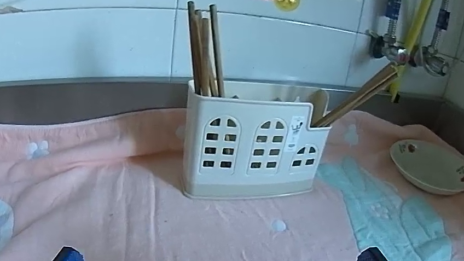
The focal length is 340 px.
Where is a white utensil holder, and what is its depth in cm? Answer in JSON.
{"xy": [254, 144], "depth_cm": 41.4}
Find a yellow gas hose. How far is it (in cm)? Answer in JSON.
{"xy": [412, 35], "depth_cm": 55.8}
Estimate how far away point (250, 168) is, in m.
0.433
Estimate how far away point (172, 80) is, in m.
0.502
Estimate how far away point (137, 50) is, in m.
0.478
